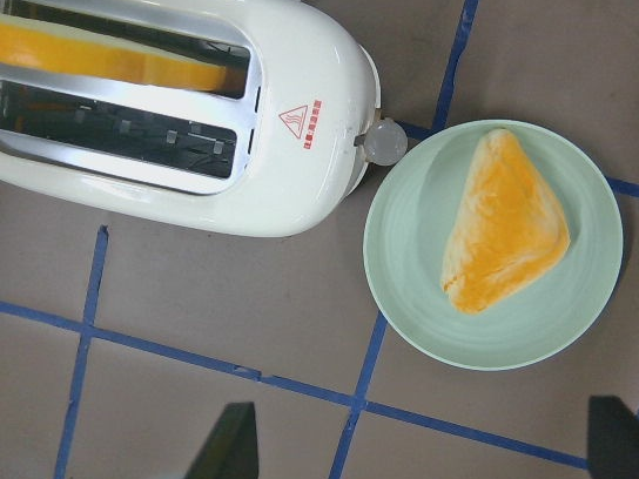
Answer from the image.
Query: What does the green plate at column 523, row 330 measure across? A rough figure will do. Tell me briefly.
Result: I'd say 0.20 m.
